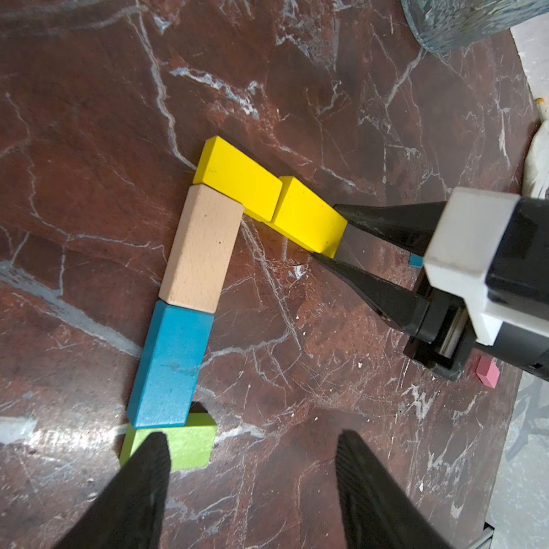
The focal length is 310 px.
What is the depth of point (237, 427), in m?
0.212
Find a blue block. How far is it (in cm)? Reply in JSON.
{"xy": [180, 328], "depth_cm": 15.9}
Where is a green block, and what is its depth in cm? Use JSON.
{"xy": [189, 439], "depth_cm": 17.4}
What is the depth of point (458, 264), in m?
0.107
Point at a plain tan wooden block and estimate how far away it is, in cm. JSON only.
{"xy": [207, 229], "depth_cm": 16.1}
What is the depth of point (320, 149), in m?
0.220
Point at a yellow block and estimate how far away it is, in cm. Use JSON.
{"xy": [228, 170], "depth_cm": 16.6}
